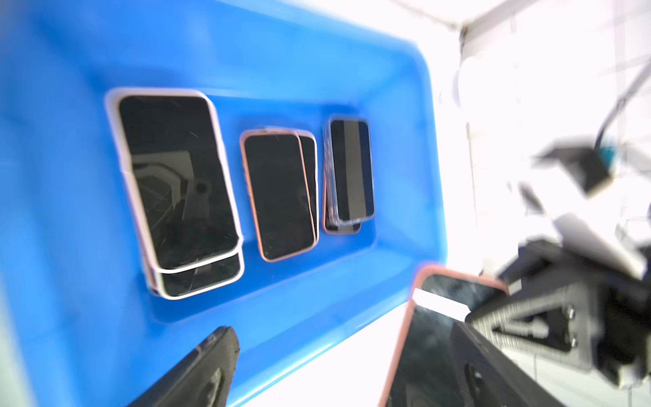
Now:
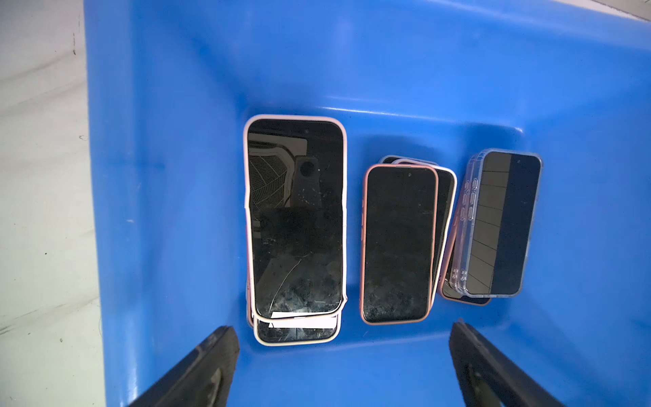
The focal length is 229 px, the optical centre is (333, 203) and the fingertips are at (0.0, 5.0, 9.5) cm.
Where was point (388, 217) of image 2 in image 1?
[267, 173]
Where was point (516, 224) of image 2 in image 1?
[360, 167]
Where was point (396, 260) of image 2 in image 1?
[281, 206]
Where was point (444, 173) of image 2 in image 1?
[304, 135]
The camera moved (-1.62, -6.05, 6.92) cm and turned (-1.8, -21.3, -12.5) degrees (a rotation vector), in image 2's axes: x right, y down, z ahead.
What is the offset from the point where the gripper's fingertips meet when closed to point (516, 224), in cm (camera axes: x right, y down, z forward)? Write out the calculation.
In image 1: (360, 167)
Lens distortion: small, but non-square pixels can throw off triangulation
Depth by eye ≈ 24.5 cm
Right of the camera ≈ 19.6 cm
Down from the camera ≈ 2.0 cm
From the fingertips = (right, down, depth) - fingertips = (19.6, 2.0, 24.5) - (0.0, 5.0, 9.5) = (19.6, -3.0, 15.0) cm
If I closed now, would that point be between the fingertips? no
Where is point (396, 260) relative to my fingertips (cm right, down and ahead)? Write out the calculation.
In image 1: (281, 206)
Lens distortion: small
Without the rotation = (281, 206) rotated by (1.8, 21.3, 12.5) degrees = (368, 197)
Parallax in y = 197 - 260 = -63 px
Pixels from centre = 197 - 203 = -6 px
Depth = (focal length × move down - pixels from centre × move ahead) / parallax = (229 × (-6.05) - (-6) × 6.92) / (-63) = (-1385.45 - (-41.52)) / (-63) = -1343.93 / (-63) = 21.3 cm
Right of the camera ≈ 5.9 cm
Down from the camera ≈ 5.0 cm
From the fingertips = (right, down, depth) - fingertips = (5.9, 5.0, 21.3) - (0.0, 5.0, 9.5) = (5.9, 0.0, 11.8) cm
If I closed now, would that point be between the fingertips? no
